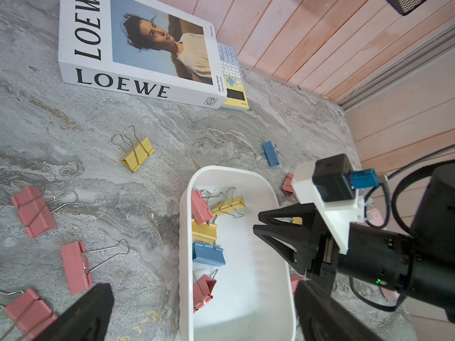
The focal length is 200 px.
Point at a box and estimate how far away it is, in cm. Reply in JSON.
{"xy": [137, 47], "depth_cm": 31.3}
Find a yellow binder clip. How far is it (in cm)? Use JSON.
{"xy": [140, 152], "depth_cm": 29.3}
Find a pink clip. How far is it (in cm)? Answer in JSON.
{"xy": [201, 213], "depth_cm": 29.5}
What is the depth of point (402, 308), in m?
0.500
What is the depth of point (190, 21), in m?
0.385
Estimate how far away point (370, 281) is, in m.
0.195
